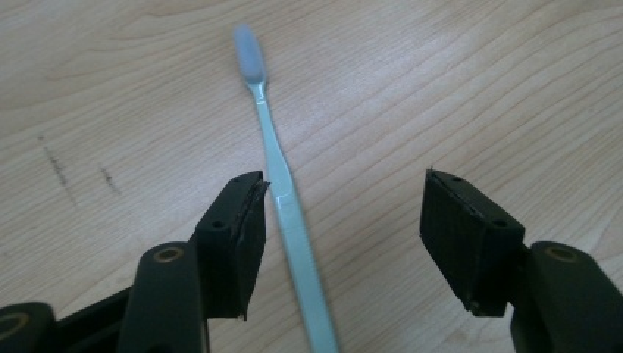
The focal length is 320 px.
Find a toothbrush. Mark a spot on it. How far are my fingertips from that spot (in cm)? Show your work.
Where the fingertips would meet: at (338, 197), depth ≈ 11.4 cm
Toothbrush: at (316, 318), depth ≈ 15.7 cm
Ahead = object depth - fingertip depth = 15.7 - 11.4 = 4.3 cm
Right of the fingertips ≈ -0.7 cm
Down from the fingertips ≈ 6.3 cm
Distance = √(ahead² + right² + down²) = √(4.3² + (-0.7)² + 6.3²) = 7.7 cm
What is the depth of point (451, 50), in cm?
17.0
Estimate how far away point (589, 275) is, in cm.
6.0
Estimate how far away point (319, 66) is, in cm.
16.9
